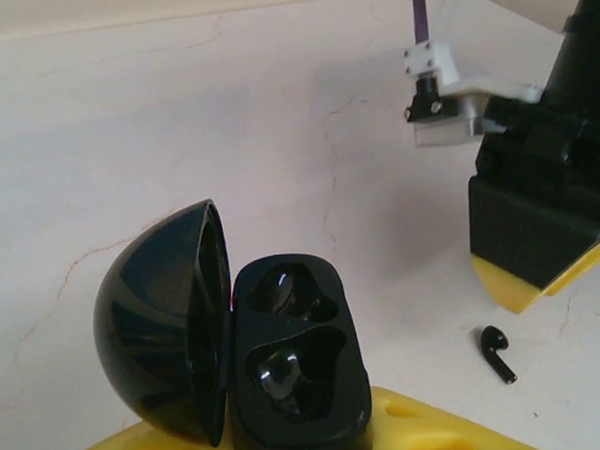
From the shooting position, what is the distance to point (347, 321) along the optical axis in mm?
84

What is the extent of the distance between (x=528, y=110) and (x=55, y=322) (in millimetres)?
244

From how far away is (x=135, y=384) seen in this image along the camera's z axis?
0.220 feet

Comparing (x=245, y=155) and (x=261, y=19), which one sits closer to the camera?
(x=245, y=155)

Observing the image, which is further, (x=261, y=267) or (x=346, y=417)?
(x=261, y=267)

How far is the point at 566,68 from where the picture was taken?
20.6 centimetres

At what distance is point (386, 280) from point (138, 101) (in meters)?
0.26

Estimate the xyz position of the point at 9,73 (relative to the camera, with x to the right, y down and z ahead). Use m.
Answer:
(-0.249, -0.130, 0.411)

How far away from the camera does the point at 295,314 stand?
0.306 ft

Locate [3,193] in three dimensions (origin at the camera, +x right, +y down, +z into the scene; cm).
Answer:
(-19.0, -2.0, 30.7)

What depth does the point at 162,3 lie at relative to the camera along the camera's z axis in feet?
1.84

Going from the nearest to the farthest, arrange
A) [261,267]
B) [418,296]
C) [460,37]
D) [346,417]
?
[346,417] < [261,267] < [418,296] < [460,37]

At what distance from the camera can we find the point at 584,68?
0.20 metres

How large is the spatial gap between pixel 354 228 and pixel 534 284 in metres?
0.14

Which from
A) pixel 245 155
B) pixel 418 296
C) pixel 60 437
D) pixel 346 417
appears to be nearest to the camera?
pixel 346 417

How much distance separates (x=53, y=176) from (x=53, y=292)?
0.333 ft

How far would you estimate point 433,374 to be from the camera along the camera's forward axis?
0.26 metres

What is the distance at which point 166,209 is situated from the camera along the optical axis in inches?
13.08

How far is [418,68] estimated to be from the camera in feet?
0.86

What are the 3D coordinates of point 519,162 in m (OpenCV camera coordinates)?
(0.096, -0.027, 0.212)

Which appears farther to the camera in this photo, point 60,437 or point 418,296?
point 418,296

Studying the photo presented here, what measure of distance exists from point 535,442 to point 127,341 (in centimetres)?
23.7

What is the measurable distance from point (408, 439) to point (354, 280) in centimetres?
22.8
